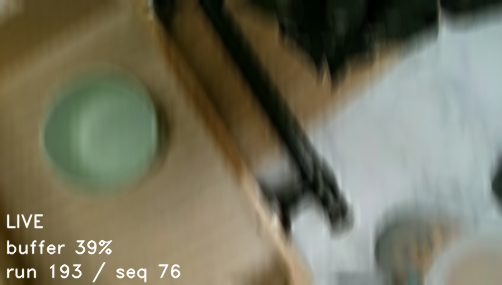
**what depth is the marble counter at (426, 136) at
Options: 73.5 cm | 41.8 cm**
41.8 cm

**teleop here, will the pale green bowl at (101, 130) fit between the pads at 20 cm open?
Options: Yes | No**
Yes

